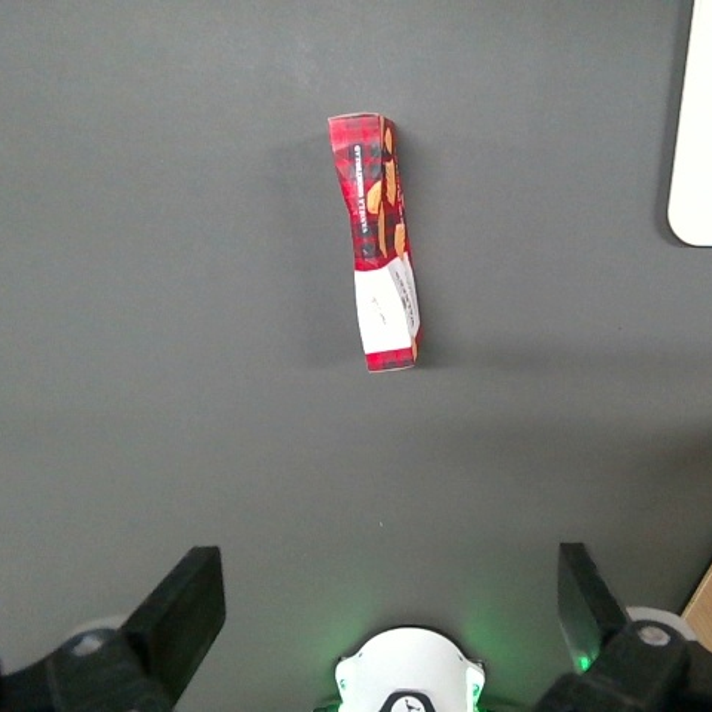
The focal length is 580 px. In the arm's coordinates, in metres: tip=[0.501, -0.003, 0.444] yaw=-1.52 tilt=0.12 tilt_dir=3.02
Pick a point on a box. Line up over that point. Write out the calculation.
Box: pixel (359, 137)
Spot straight below the gripper: (422, 293)
Offset right in the picture ≈ -0.045 m
Offset up in the picture ≈ 0.141 m
Picture right, in the arm's axes = (cos(yaw), sin(yaw)) = (cos(-1.52), sin(-1.52)) = (0.051, -0.999)
Picture up, in the arm's axes = (-sin(yaw), cos(yaw)) = (0.999, 0.051)
Move = offset right × picture right + offset up × picture up = -0.045 × (0.051, -0.999) + 0.141 × (0.999, 0.051) = (0.139, 0.052) m
Goal = tip + move = (0.501, -0.003) + (0.139, 0.052) = (0.640, 0.049) m
Length of the move = √(0.139² + 0.052²) = 0.148 m
Lined up already (within 0.02 m)? 0.148 ≥ 0.02, so no
